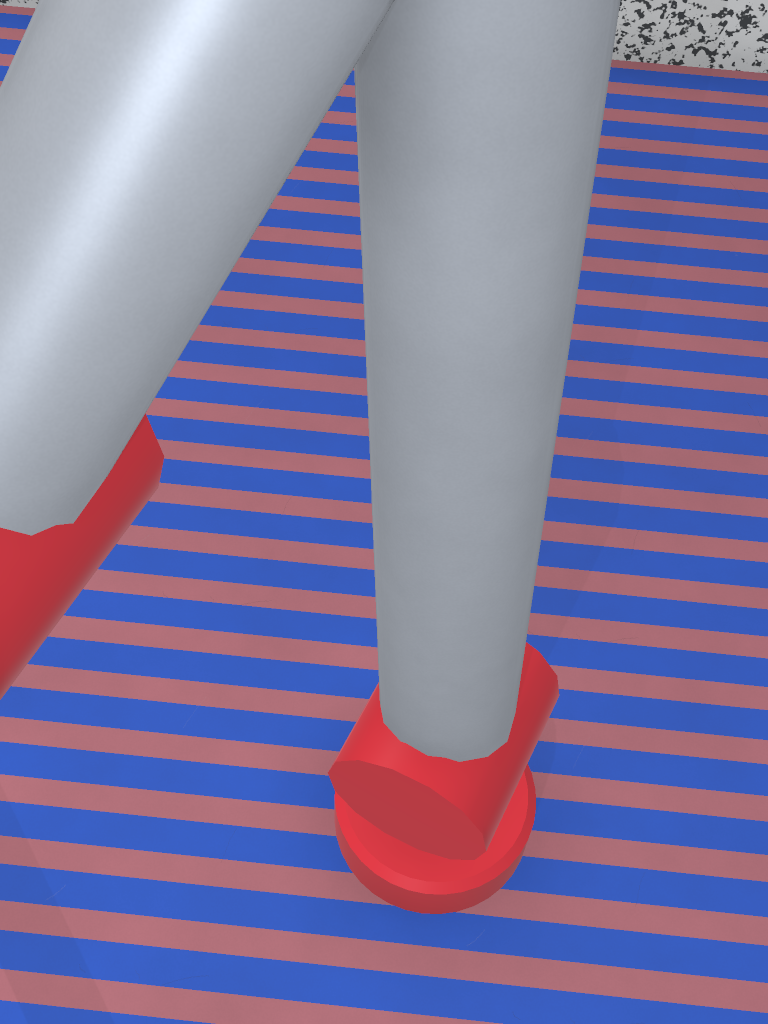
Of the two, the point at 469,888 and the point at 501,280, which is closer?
the point at 501,280

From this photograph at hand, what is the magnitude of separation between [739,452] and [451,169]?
500 mm

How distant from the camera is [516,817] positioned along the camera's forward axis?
0.56m

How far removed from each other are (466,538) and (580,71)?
0.15 metres

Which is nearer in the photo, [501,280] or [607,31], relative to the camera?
[607,31]

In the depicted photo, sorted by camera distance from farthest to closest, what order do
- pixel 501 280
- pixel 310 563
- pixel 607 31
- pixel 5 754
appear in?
pixel 310 563, pixel 5 754, pixel 501 280, pixel 607 31

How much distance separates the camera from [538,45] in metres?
0.23

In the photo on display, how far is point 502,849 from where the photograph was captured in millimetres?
550

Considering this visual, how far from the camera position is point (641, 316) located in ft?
2.54

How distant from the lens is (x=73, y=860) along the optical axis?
577 mm

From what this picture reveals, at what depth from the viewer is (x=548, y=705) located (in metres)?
0.51

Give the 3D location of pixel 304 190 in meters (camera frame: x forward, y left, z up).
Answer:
(0.824, 0.051, 0.205)

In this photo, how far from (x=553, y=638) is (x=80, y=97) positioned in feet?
1.56

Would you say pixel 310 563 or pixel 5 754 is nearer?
pixel 5 754

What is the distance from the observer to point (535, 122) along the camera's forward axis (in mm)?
246

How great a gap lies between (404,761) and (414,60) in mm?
292

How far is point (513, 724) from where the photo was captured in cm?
49.3

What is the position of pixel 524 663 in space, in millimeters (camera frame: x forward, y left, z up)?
(502, -54, -59)

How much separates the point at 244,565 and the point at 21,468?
417mm

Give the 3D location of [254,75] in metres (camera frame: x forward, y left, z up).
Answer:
(0.208, 0.021, 0.070)

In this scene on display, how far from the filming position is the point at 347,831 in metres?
0.56

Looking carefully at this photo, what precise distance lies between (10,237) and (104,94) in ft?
0.11

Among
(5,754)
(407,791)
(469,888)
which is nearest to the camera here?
(407,791)
